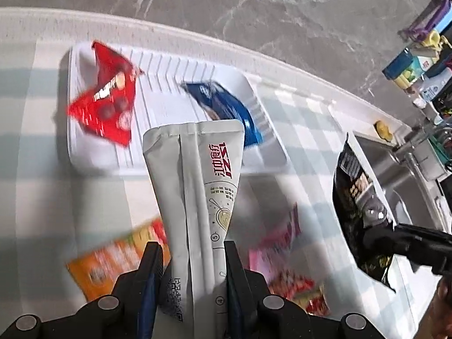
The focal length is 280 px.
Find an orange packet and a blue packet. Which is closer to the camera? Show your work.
Orange packet: at (110, 260), depth ≈ 21.4 cm
Blue packet: at (225, 107), depth ≈ 35.3 cm
Compare the depths: 21.4 < 35.3
Closer: orange packet
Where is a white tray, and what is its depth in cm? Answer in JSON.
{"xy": [162, 97], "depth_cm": 35.4}
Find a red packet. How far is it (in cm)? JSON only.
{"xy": [105, 105], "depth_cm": 25.2}
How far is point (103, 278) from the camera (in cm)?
20.4
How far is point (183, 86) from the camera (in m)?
0.39
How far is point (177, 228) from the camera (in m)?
0.10
